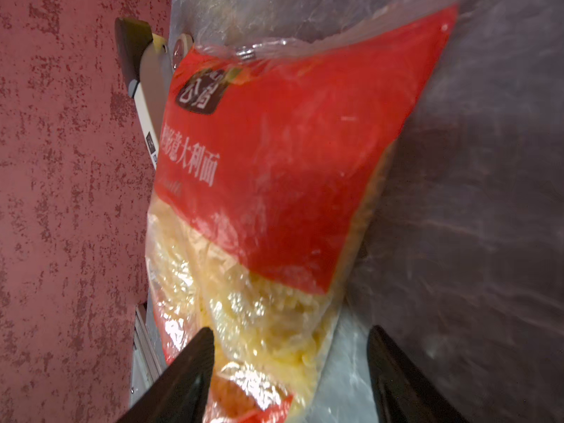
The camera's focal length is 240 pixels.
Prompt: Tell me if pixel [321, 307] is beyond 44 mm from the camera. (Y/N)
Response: Y

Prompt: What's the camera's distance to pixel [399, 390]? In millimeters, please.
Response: 72 mm

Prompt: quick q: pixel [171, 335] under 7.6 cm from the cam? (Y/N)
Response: N

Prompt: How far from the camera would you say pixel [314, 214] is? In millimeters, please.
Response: 82 mm

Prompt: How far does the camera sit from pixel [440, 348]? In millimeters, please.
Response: 88 mm

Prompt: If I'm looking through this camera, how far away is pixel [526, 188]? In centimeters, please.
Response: 7 cm

